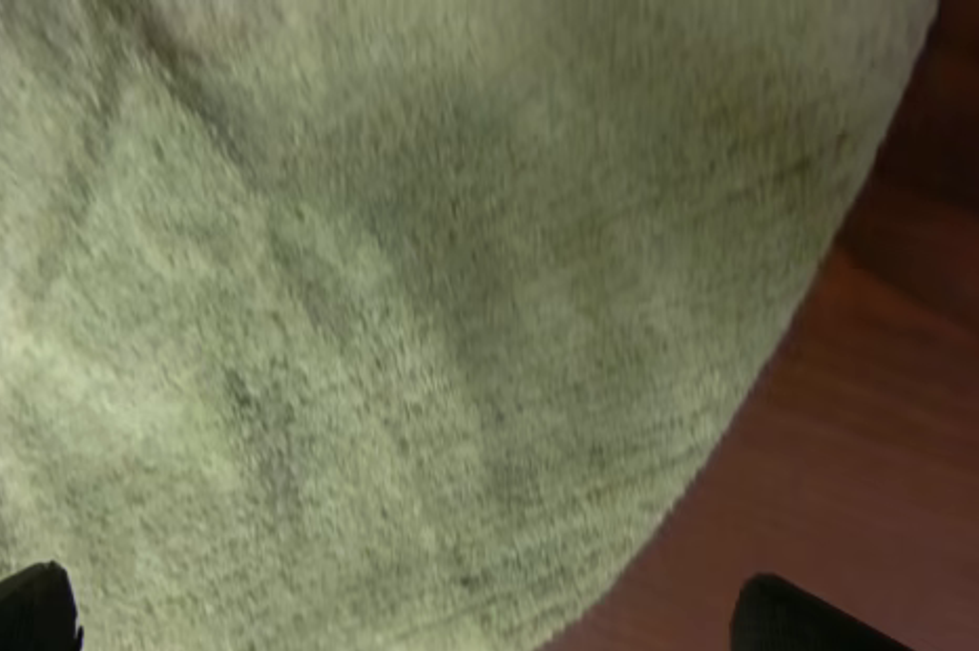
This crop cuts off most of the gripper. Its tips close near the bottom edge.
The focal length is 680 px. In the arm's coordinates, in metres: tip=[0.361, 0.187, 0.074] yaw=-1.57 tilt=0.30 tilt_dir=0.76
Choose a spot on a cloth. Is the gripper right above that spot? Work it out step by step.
Cloth: pixel (307, 282)
Where the gripper would land: (459, 463)
Gap right in the image ≈ -0.036 m
Gap up in the image ≈ 0.041 m
Image right, in the arm's axes = (cos(yaw), sin(yaw)) = (cos(-1.57), sin(-1.57)) = (0.001, -1.000)
Image up, in the arm's axes = (-sin(yaw), cos(yaw)) = (1.000, 0.001)
Move = gap right × image right + gap up × image up = -0.036 × (0.001, -1.000) + 0.041 × (1.000, 0.001) = (0.041, 0.036) m
New position = tip + move = (0.361, 0.187) + (0.041, 0.036) = (0.402, 0.223) m
Distance to move = √(0.041² + 0.036²) = 0.055 m
Lined up (within 0.02 m)? 0.055 ≥ 0.02, so no
